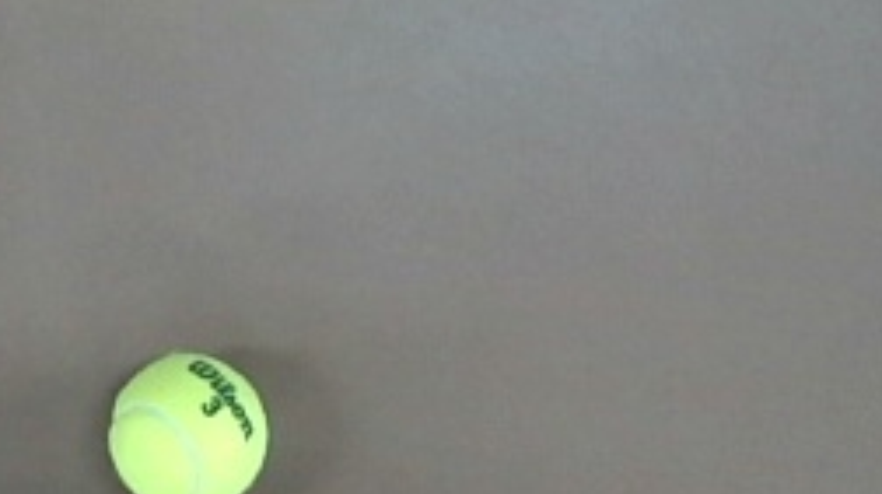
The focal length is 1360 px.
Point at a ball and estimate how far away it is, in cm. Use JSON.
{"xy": [190, 432], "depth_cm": 56.1}
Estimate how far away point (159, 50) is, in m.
0.628
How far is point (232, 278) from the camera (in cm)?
62.4
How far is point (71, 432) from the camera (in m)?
0.622
